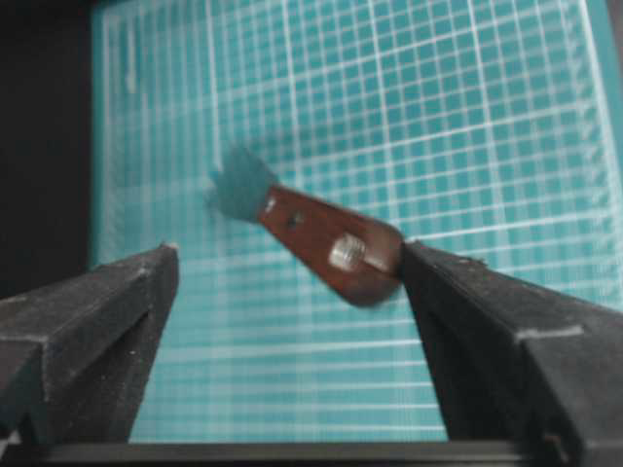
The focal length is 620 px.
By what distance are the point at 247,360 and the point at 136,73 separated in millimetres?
202

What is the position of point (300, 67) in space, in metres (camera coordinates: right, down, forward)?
(0.000, -0.093, 0.356)

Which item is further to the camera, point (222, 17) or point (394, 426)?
point (222, 17)

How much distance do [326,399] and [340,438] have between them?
0.020 metres

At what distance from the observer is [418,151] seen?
0.318 meters

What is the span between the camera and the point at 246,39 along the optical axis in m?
0.376

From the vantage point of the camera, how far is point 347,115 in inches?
13.32

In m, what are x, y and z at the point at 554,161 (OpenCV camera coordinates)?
(0.119, -0.032, 0.289)

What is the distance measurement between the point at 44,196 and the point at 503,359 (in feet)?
1.251

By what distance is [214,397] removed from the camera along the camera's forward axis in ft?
1.102

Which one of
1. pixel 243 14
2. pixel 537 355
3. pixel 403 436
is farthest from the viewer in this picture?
pixel 243 14

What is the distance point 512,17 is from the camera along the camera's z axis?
309mm

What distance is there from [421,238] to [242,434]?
138mm

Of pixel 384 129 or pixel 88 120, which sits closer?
pixel 384 129

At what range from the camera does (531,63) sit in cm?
30.1

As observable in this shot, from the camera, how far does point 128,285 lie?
116 millimetres

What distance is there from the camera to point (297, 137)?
1.144ft

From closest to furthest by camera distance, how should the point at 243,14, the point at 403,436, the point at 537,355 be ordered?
1. the point at 537,355
2. the point at 403,436
3. the point at 243,14

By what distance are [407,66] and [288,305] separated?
0.466ft

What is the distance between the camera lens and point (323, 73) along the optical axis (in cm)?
34.9

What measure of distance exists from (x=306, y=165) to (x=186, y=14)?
5.50 inches

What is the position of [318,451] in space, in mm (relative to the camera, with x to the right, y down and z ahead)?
(2, 26, 72)

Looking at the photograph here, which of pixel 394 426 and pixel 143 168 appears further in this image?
pixel 143 168
